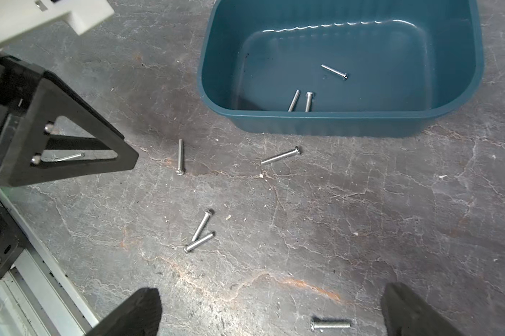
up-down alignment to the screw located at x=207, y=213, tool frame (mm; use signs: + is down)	71
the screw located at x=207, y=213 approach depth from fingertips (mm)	153
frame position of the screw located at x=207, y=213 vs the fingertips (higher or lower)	higher
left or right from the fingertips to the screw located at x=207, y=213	left
